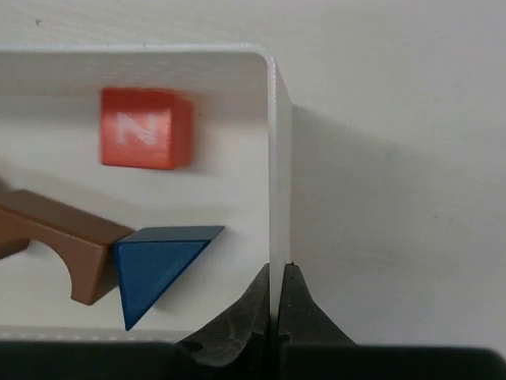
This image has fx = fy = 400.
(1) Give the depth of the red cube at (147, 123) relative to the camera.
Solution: around 6.7 in
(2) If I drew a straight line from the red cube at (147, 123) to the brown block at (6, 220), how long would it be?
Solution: around 2.9 in
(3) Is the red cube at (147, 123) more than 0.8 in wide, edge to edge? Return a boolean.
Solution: true
